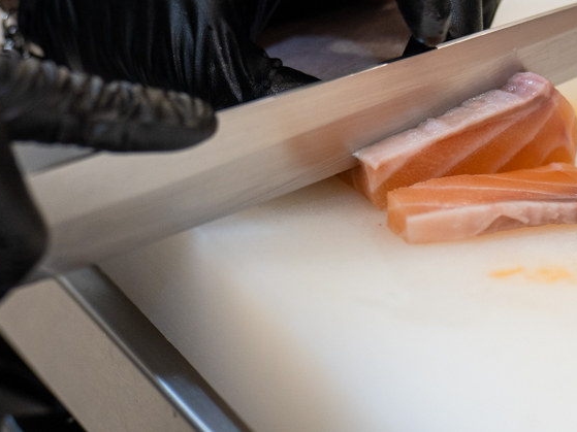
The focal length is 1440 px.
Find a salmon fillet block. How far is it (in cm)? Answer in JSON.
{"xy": [473, 140], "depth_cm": 42.9}
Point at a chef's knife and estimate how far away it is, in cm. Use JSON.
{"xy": [353, 118], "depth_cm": 41.4}
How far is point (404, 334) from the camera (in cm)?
39.1
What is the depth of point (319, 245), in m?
0.41
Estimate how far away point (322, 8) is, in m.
0.48
